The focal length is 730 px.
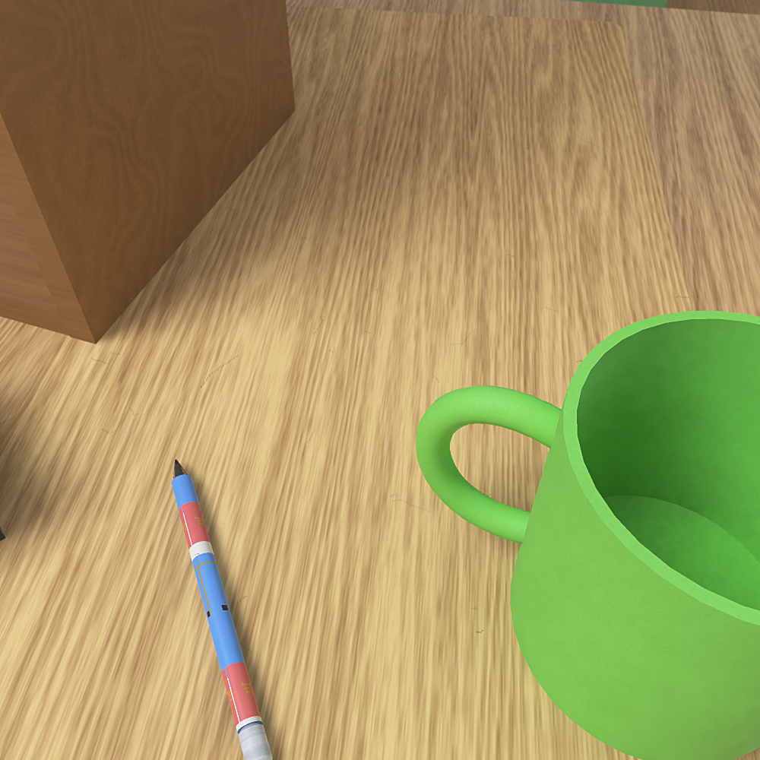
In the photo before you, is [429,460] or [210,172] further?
[210,172]

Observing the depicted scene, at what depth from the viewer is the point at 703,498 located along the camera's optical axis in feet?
0.781

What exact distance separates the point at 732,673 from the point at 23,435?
0.787 ft

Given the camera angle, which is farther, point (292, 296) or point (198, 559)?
point (292, 296)

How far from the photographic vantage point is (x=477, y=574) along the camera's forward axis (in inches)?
9.20

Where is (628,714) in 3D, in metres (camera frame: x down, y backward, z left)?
(0.083, -0.182, -0.062)

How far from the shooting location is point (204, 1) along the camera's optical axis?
12.31 inches

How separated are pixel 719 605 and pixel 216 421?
0.617 ft

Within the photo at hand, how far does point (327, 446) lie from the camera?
0.876ft

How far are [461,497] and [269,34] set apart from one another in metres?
0.275

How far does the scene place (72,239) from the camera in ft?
0.888

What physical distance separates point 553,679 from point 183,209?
25.3cm

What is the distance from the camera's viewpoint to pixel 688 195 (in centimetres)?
37.2

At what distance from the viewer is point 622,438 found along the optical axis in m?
0.222

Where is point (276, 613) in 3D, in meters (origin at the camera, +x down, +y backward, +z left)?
(0.072, -0.225, 0.032)

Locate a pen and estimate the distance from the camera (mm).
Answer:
[220, 621], 216 mm

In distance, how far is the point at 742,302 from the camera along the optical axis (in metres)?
0.319

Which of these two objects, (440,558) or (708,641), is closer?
(708,641)
